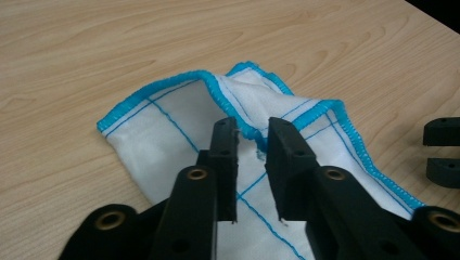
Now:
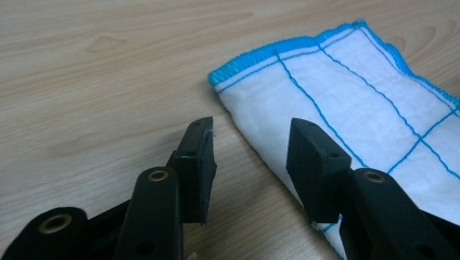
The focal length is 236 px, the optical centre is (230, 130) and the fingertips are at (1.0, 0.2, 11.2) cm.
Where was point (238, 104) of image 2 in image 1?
[120, 145]
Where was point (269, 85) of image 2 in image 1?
[145, 125]
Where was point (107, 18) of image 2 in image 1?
[22, 82]
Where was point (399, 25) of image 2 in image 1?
[293, 53]
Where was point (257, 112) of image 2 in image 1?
[136, 150]
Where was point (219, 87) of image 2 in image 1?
[104, 133]
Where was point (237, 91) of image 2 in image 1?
[117, 135]
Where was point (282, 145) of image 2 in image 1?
[155, 176]
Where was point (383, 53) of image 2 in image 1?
[265, 82]
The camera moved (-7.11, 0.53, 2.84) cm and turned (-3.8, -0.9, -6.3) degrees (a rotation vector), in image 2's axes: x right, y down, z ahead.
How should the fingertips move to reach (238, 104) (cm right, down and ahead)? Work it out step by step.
In image 1: (120, 145)
Lens distortion: small
With the camera's turn undone = (120, 145) rotated by (3.8, 0.9, 6.3) degrees = (124, 117)
Parallax in x = 124 - 238 = -114 px
Pixels from centre = 124 - 230 = -106 px
Depth = (focal length × move right - pixels from centre × move ahead) / parallax = (236 × (-7.11) - (-106) × 2.84) / (-114) = (-1677.96 - (-301.04)) / (-114) = -1376.92 / (-114) = 12.1 cm
Right of the camera = (x - centre x) × depth / focal length = (238 - 230) × 12.1 / 236 = 0.4 cm
Down from the camera = (y - centre y) × depth / focal length = (104 - 130) × 12.1 / 236 = -1.3 cm
From the fingertips = (right, down, depth) - fingertips = (0.4, -1.3, 12.1) - (1.0, 0.2, 11.2) = (-0.6, -1.5, 0.9) cm
Would closing now pinch that exact spot? maybe
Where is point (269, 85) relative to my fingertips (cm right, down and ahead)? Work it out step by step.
In image 1: (145, 125)
Lens distortion: small
With the camera's turn undone = (145, 125) rotated by (3.8, 0.9, 6.3) degrees = (151, 100)
Parallax in x = 151 - 269 = -118 px
Pixels from centre = 151 - 230 = -79 px
Depth = (focal length × move right - pixels from centre × move ahead) / parallax = (236 × (-7.11) - (-79) × 2.84) / (-118) = (-1677.96 - (-224.36)) / (-118) = -1453.6 / (-118) = 12.3 cm
Right of the camera = (x - centre x) × depth / focal length = (269 - 230) × 12.3 / 236 = 2.0 cm
Down from the camera = (y - centre y) × depth / focal length = (85 - 130) × 12.3 / 236 = -2.3 cm
From the fingertips = (right, down, depth) - fingertips = (2.0, -2.3, 12.3) - (1.0, 0.2, 11.2) = (1.0, -2.5, 1.1) cm
Would closing now pinch that exact spot? no
